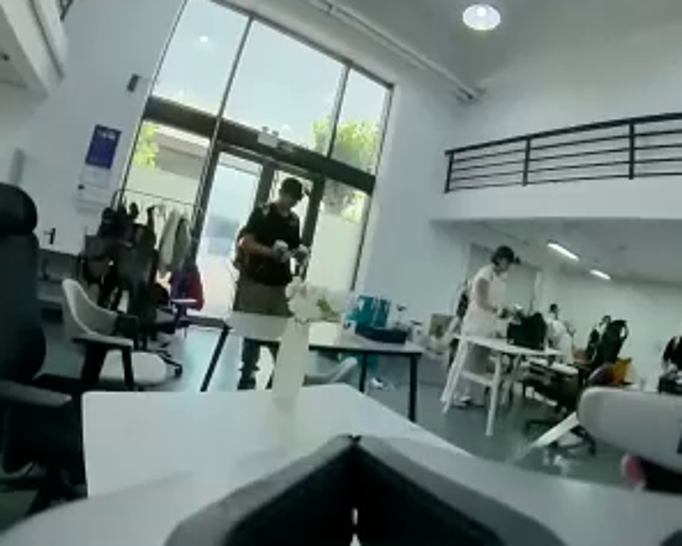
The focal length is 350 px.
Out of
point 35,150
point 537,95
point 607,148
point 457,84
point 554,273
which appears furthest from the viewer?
point 554,273

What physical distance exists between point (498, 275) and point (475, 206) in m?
2.119

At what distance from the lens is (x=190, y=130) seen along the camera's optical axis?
394.0 centimetres

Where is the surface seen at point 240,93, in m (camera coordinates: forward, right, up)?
(4.239, -1.352, 2.412)

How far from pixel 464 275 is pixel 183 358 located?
509.6cm

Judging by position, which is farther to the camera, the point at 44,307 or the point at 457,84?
the point at 457,84

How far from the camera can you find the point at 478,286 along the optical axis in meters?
3.339

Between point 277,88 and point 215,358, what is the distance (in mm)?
3992

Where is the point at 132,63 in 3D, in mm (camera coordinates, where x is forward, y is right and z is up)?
(3304, -2434, 2428)

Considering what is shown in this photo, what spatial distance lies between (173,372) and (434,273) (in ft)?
14.913

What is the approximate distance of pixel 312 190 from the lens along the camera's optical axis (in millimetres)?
4960

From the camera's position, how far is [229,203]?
4.369 metres

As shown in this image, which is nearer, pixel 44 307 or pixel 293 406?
pixel 293 406

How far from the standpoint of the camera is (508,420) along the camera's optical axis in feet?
10.283

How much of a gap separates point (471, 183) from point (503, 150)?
2.434ft

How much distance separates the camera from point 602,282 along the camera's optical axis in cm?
576.0

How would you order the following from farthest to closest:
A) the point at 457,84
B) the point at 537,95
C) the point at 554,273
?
the point at 554,273 → the point at 457,84 → the point at 537,95

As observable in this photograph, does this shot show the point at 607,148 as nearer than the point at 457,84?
Yes

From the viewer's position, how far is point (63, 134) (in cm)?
301.9

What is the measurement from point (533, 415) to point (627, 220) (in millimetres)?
2512

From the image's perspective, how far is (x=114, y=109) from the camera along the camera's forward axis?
328.0cm

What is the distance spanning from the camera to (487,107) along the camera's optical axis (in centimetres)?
526.0

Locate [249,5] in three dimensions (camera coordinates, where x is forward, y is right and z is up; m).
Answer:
(4.024, -1.282, 3.725)
